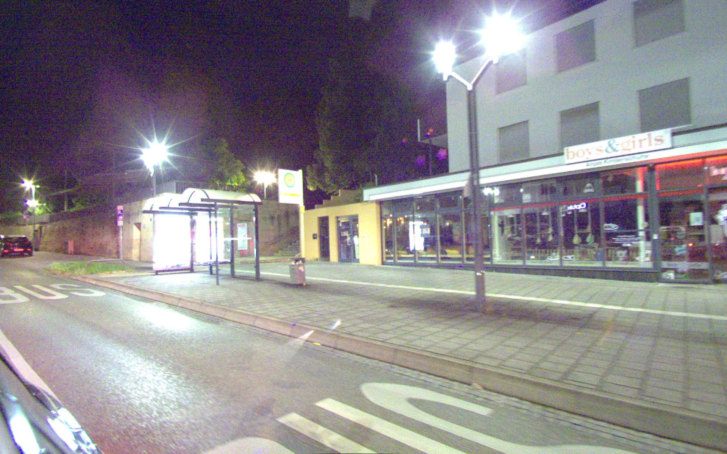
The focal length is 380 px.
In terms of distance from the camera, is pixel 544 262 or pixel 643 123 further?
pixel 643 123

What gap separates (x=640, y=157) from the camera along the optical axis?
30.5ft

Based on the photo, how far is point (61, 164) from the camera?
193 feet

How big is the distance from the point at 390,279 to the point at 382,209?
5.46 m

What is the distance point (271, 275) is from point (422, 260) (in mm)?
5907

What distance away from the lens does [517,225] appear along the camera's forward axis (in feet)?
41.0

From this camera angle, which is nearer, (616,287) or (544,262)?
(616,287)

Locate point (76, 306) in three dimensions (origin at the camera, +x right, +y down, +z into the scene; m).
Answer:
(-6.04, 1.69, 8.10)

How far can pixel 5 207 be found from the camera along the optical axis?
59805 millimetres

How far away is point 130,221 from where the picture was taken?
22520mm

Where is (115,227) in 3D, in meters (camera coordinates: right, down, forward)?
(-15.71, 0.14, 24.45)

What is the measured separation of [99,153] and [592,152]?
6040 centimetres

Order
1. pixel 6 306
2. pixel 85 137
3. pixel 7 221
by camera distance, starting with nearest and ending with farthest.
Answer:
pixel 6 306
pixel 7 221
pixel 85 137

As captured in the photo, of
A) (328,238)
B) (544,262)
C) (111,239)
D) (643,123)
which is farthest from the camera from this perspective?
(111,239)

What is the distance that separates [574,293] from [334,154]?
2390cm

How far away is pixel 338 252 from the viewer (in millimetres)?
18386

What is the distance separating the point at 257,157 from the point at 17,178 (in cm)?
3428

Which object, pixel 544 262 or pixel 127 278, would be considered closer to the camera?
pixel 544 262

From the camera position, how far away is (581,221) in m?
19.2

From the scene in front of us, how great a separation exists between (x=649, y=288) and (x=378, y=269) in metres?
8.42

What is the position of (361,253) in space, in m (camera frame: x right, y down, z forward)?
(0.18, 1.23, 17.02)

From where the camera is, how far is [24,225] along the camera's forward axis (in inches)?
1495

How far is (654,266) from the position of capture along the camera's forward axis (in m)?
9.60
